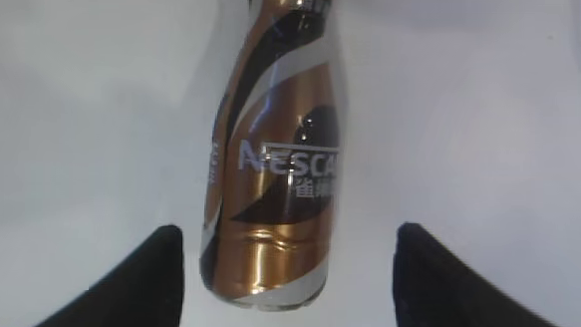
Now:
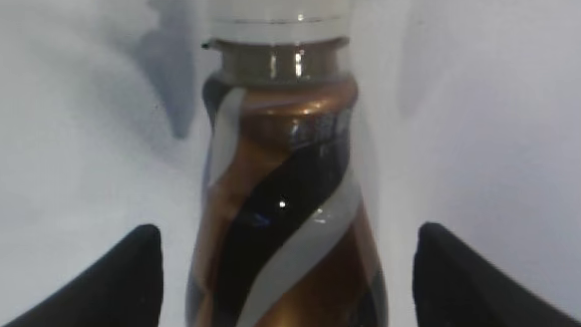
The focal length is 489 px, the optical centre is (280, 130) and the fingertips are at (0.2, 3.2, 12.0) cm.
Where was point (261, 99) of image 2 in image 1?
out of view
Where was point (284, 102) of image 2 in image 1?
out of view
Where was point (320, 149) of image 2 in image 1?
[303, 16]
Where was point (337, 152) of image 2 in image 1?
[314, 23]
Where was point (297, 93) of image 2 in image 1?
out of view
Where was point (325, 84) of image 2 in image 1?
out of view
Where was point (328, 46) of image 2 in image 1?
out of view
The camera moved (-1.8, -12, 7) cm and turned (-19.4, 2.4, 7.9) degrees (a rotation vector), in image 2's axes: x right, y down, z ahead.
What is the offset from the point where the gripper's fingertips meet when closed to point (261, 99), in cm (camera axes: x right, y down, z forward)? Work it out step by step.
Match in image 1: out of view, so can't triangulate
Depth by eye: about 10.5 cm
Right of the camera = (x - centre x) * depth / focal length = (261 - 280) * 10.5 / 489 = -0.4 cm
Down from the camera = (y - centre y) * depth / focal length = (99 - 130) * 10.5 / 489 = -0.7 cm
From the fingertips = (right, down, depth) - fingertips = (-0.4, -0.7, 10.5) - (0.2, 3.2, 12.0) = (-0.6, -3.9, -1.5) cm
Would the fingertips close on that exact spot? no
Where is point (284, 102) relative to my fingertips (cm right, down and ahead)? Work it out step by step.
Match in image 1: out of view, so can't triangulate
Depth by eye: about 10.5 cm
Right of the camera = (x - centre x) * depth / focal length = (284 - 280) * 10.5 / 489 = 0.1 cm
Down from the camera = (y - centre y) * depth / focal length = (102 - 130) * 10.5 / 489 = -0.6 cm
From the fingertips = (right, down, depth) - fingertips = (0.1, -0.6, 10.5) - (0.2, 3.2, 12.0) = (-0.1, -3.8, -1.5) cm
Would the fingertips close on that exact spot? no
